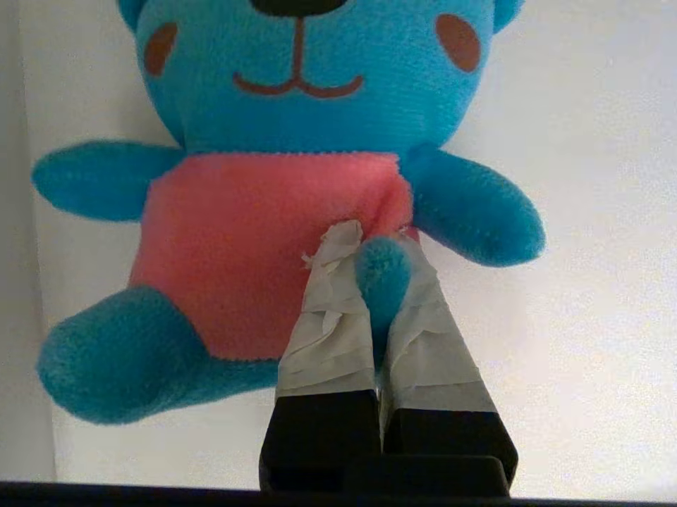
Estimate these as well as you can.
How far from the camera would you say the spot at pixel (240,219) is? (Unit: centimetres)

13.0 cm

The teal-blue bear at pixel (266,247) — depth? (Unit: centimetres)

13.0 cm

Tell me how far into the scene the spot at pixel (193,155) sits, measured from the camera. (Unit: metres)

0.139 m

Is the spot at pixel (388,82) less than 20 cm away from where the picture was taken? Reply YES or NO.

YES

